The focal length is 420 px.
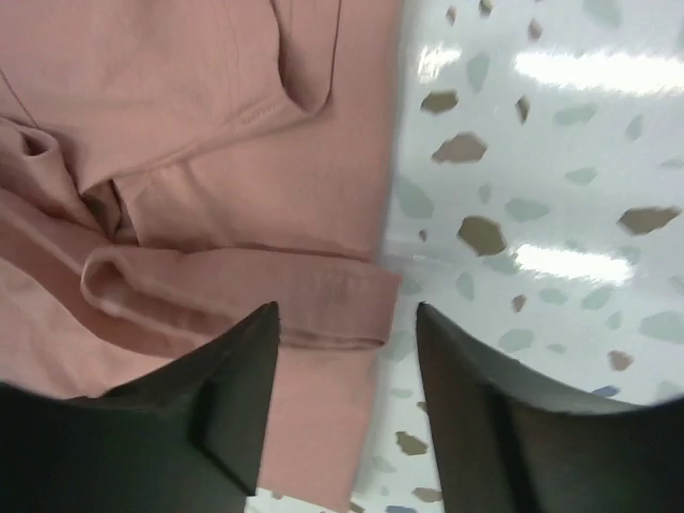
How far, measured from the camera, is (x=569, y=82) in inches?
5.96

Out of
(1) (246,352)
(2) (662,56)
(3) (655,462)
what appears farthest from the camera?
(2) (662,56)

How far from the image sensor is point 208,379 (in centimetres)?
8.1

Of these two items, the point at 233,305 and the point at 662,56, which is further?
the point at 233,305

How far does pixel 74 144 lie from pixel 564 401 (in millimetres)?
222

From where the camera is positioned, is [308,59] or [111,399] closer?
[111,399]

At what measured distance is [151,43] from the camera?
170 mm

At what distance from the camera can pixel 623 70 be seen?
0.478 ft

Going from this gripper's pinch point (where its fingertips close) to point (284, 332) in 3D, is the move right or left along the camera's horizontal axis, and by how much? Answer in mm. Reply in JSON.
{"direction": "left", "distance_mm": 29}

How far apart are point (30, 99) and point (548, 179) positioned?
23.1cm

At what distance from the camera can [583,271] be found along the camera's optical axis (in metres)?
0.176

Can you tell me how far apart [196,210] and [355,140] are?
82 millimetres

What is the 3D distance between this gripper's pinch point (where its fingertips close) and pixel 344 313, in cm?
4.0

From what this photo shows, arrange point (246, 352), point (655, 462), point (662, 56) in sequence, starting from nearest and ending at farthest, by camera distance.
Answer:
point (655, 462), point (246, 352), point (662, 56)

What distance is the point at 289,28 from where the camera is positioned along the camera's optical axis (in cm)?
16.3

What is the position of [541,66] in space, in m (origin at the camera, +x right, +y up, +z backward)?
(0.069, 0.072, -0.152)

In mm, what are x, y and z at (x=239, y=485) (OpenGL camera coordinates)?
(-26, -52, -98)

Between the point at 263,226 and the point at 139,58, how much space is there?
0.281ft

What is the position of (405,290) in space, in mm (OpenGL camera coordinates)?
(26, -13, -200)

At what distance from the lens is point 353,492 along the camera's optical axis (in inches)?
10.30

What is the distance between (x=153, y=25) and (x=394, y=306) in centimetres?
15.3

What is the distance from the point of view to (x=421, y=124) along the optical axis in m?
0.170

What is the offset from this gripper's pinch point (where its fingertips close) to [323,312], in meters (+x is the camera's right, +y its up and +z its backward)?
(-0.011, -0.004, -0.040)

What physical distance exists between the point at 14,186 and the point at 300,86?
14.8 centimetres

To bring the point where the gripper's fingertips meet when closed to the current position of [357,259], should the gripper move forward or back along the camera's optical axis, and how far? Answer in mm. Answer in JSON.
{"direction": "forward", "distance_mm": 43}

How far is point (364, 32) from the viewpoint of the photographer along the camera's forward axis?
0.528ft

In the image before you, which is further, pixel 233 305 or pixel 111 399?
pixel 233 305
